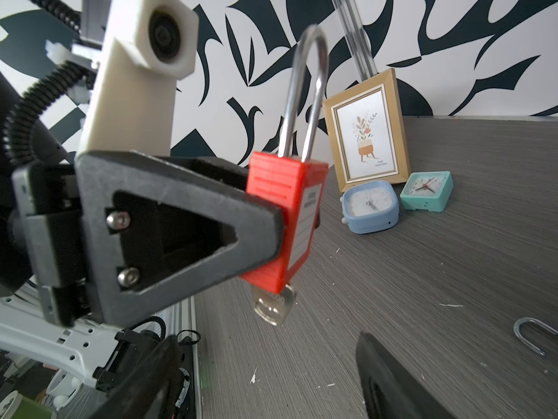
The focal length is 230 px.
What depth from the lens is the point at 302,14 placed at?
0.592 m

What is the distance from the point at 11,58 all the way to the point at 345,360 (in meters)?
0.759

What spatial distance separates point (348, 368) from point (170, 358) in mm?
293

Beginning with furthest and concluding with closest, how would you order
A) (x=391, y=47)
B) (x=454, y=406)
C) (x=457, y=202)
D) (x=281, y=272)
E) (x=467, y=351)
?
(x=391, y=47)
(x=457, y=202)
(x=467, y=351)
(x=454, y=406)
(x=281, y=272)

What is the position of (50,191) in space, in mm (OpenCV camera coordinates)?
(-89, -7, 88)

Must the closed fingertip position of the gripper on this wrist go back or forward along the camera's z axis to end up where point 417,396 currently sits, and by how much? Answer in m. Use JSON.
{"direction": "back", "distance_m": 0.031}

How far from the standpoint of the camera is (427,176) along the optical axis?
1.346 ft

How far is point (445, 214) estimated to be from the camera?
379mm

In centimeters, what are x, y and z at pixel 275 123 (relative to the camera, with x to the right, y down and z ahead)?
(-1.3, -22.2, 65.1)

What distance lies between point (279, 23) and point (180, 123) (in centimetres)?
33.4

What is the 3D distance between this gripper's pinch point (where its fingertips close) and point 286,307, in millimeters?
15

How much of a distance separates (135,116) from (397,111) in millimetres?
447

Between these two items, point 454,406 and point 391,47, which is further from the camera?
point 391,47

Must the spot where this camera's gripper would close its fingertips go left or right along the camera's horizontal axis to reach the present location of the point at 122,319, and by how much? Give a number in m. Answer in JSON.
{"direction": "left", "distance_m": 0.057}

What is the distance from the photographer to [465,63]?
481mm

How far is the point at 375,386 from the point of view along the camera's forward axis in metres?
0.080

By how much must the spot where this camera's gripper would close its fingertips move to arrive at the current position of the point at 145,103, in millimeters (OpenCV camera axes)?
(-66, -103, 28)

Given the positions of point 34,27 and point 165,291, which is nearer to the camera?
point 165,291

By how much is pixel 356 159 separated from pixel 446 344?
346 millimetres

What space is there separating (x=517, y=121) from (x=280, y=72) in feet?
1.612

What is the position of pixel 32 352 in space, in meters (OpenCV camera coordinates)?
(-0.334, 0.180, 0.301)

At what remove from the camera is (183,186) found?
0.080m

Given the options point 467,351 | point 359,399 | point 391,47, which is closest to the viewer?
point 467,351

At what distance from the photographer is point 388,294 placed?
339 millimetres

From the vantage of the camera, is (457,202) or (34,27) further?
(34,27)

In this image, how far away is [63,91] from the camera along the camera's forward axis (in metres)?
0.117

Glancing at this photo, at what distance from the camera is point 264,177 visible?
0.265ft
